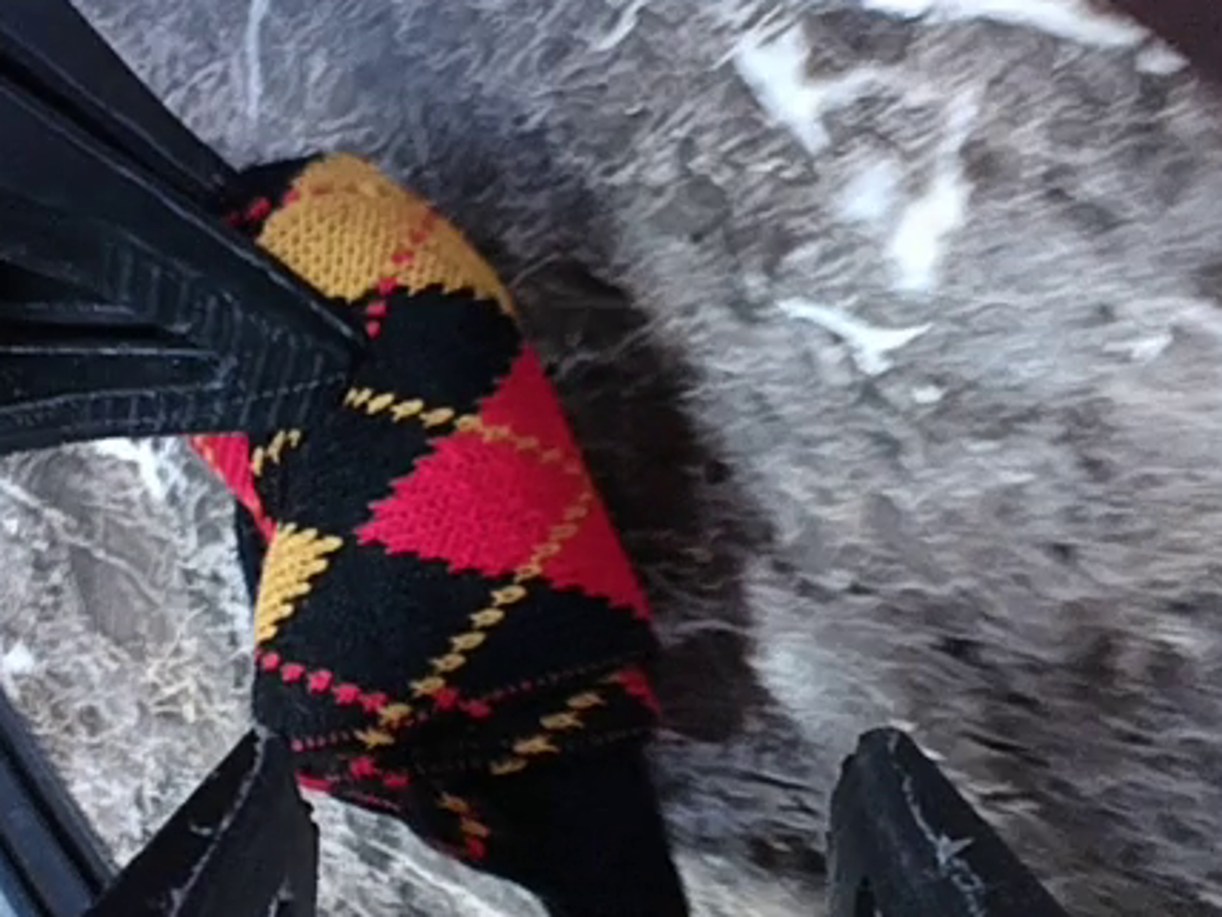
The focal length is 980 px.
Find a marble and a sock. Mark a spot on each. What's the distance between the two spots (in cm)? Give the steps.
Marble: pixel (1037, 424), depth ≈ 10.8 cm
Sock: pixel (455, 638), depth ≈ 10.1 cm
Gap across the image ≈ 7.2 cm
Depth gap = 10.8 - 10.1 = 0.7 cm
Distance = √(gap across the image² + depth gap²) = √(7.2² + 0.7²) = 7.2 cm
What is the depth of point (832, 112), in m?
0.123
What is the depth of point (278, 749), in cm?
8.6
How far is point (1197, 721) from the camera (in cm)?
9.5
